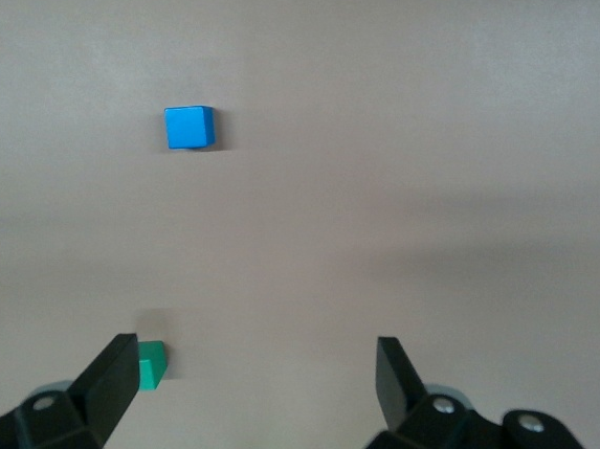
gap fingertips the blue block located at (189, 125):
375 mm
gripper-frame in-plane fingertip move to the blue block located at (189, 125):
left: 106 mm, up: 111 mm
